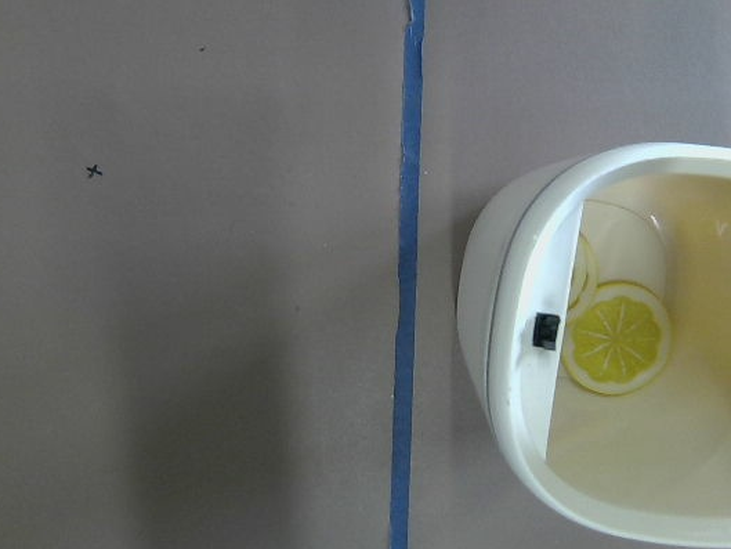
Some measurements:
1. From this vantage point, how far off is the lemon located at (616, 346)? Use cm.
Roughly 34.1 cm.
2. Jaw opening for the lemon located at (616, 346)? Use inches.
Roughly 2.4 in.
